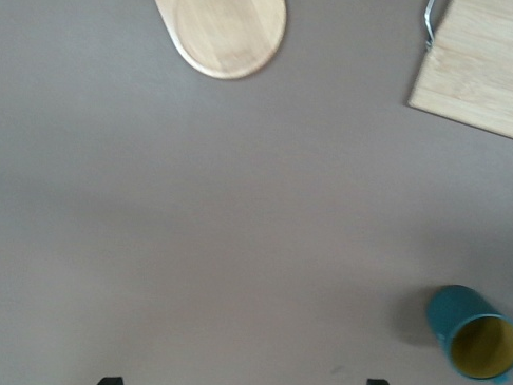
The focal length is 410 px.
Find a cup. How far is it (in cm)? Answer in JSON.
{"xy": [476, 332], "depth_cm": 51.5}
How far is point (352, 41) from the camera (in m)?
0.471
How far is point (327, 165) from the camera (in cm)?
50.8
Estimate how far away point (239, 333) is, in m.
0.578
